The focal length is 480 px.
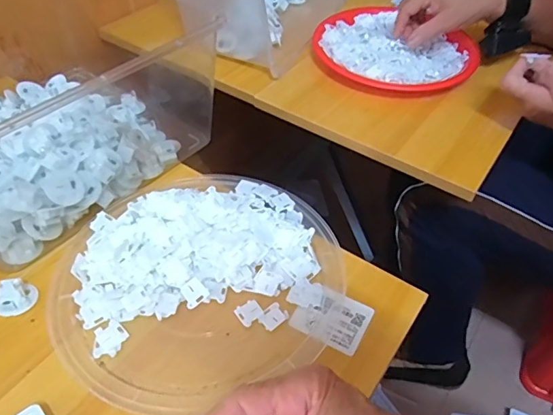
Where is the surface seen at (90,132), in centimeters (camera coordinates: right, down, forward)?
(-17.1, -7.0, 45.8)

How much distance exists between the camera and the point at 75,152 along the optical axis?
1.458 feet

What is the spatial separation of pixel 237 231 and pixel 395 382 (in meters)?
0.54

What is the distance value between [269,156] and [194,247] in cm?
67.1

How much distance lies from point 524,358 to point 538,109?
500mm

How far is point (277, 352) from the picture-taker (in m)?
0.37

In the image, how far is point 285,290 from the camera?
407 mm

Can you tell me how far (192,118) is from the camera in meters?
0.57

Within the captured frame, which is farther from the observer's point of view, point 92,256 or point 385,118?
point 385,118

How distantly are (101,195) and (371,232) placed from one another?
560 mm

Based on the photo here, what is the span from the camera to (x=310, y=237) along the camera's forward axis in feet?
1.45

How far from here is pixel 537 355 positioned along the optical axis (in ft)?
2.57

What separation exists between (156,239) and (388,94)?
345 millimetres

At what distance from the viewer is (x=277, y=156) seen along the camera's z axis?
1068 mm

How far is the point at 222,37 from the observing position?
64.7 centimetres

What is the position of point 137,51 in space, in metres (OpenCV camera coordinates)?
(-0.191, -0.217, 0.685)

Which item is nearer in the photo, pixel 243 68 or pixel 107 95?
pixel 107 95

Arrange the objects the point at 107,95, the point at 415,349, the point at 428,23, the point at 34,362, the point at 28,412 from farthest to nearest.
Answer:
the point at 415,349 → the point at 428,23 → the point at 107,95 → the point at 34,362 → the point at 28,412

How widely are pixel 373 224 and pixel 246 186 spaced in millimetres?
463

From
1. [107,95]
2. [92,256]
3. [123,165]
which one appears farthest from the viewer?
[107,95]

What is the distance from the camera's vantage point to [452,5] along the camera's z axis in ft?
1.98

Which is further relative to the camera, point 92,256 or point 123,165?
point 123,165

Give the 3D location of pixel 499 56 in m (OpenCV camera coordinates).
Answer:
(0.313, -0.211, 0.656)
